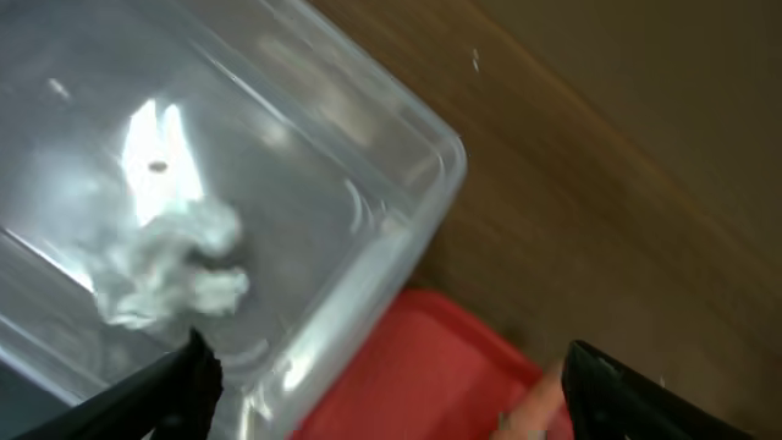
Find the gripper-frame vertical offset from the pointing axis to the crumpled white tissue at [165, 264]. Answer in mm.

down by 59

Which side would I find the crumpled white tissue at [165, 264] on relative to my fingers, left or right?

left

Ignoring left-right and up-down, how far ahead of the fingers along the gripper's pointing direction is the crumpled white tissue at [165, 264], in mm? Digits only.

135

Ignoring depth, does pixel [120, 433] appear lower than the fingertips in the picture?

yes

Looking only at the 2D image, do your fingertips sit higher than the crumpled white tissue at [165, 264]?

no

